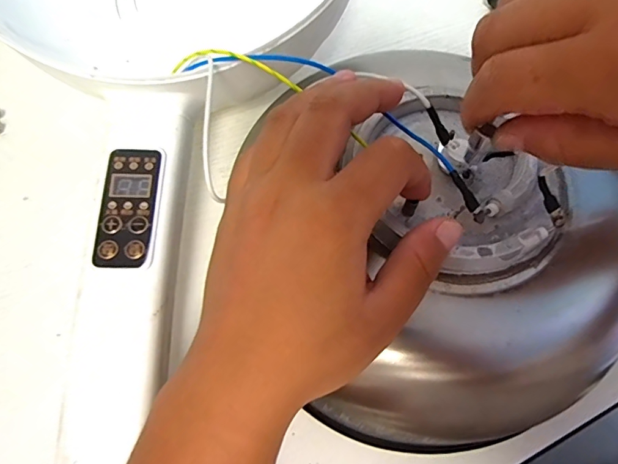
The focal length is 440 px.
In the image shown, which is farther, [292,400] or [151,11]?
[151,11]

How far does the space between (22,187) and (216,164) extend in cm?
12.5

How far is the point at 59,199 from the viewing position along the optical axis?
0.939 feet

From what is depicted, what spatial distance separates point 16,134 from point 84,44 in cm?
8.0

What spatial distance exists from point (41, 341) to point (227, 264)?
0.146m

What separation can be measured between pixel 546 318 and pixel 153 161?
21.4 centimetres

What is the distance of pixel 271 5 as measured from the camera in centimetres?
32.3

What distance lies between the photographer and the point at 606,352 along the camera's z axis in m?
0.214

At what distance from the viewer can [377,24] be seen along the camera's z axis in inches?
14.57

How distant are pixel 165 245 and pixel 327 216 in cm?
10.1

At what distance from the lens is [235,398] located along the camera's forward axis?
153 millimetres

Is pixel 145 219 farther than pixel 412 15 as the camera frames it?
No

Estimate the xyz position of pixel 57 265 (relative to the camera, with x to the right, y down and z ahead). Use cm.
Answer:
(-15.1, 2.0, 26.6)

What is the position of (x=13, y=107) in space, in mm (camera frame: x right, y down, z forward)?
(-213, -90, 321)

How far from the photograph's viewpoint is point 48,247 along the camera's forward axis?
27.1 centimetres

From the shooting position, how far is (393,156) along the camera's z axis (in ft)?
0.519

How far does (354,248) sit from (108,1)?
30.3 cm

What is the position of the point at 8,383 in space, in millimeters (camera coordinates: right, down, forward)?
(-159, 80, 235)

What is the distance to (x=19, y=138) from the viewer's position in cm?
30.8

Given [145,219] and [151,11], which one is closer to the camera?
[145,219]

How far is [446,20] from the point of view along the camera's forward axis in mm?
376

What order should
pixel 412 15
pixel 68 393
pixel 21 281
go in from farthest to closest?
pixel 412 15
pixel 21 281
pixel 68 393

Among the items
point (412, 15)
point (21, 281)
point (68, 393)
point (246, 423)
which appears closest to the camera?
point (246, 423)
